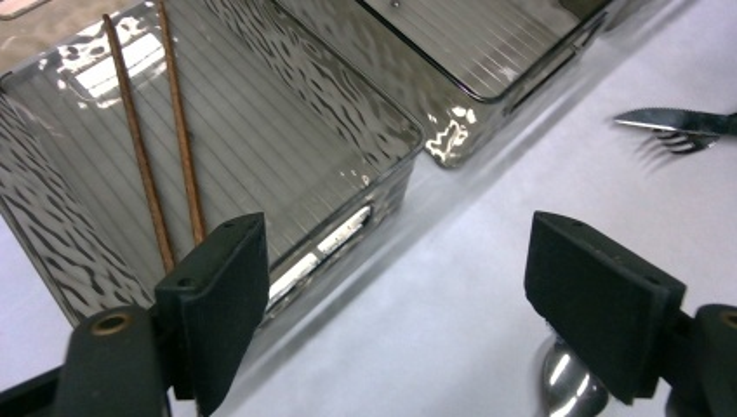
**Question:** Range to the chopsticks at column 141, row 152? (Unit: centimetres) Leave out the unit.
**Answer:** 24.0

**Question:** Range to the point at column 313, row 296? (Unit: centimetres) Leave out the unit.
**Answer:** 21.7

**Question:** Range to the point at column 513, row 91? (Unit: centimetres) Leave out the unit.
**Answer:** 18.3

**Question:** Range to the point at column 412, row 252? (Unit: centimetres) Leave out the unit.
**Answer:** 22.8

**Question:** Range to the point at column 656, row 317? (Unit: centimetres) Leave out the unit.
**Answer:** 6.5

